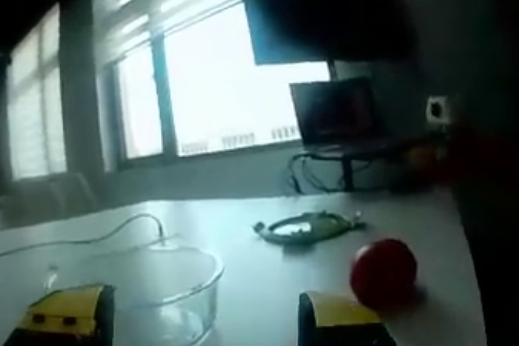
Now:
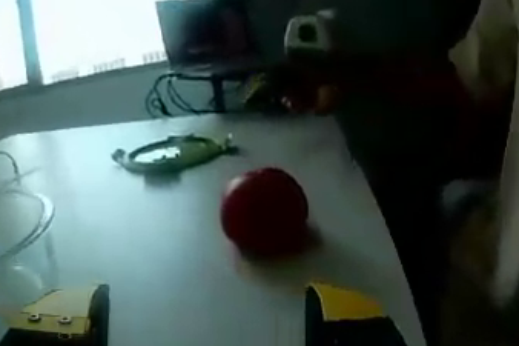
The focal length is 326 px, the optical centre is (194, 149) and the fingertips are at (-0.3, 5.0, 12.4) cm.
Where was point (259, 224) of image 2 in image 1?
[375, 284]
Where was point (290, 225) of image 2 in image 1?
[400, 285]
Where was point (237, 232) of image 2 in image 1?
[360, 293]
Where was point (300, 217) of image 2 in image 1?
[409, 279]
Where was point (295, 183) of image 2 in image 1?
[408, 250]
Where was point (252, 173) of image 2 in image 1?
[375, 242]
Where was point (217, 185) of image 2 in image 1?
[346, 255]
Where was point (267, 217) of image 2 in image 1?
[383, 279]
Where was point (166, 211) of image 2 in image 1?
[300, 277]
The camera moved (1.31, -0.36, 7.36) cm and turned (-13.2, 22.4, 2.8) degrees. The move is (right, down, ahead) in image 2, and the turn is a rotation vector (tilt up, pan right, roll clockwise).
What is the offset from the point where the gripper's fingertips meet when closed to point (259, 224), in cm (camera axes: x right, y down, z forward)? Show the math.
In image 1: (375, 284)
Lens distortion: too large to triangulate
Depth ≈ 22.4 cm
Right of the camera ≈ 4.6 cm
Down from the camera ≈ 5.3 cm
From the fingertips = (right, down, depth) - fingertips = (4.6, 5.3, 22.4) - (-0.3, 5.0, 12.4) = (4.9, 0.3, 10.0) cm
Between the fingers? no
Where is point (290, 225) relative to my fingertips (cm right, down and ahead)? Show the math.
In image 1: (400, 285)
Lens distortion: too large to triangulate
Depth ≈ 22.5 cm
Right of the camera ≈ 7.0 cm
Down from the camera ≈ 5.5 cm
From the fingertips = (right, down, depth) - fingertips = (7.0, 5.5, 22.5) - (-0.3, 5.0, 12.4) = (7.3, 0.5, 10.1) cm
Between the fingers? no
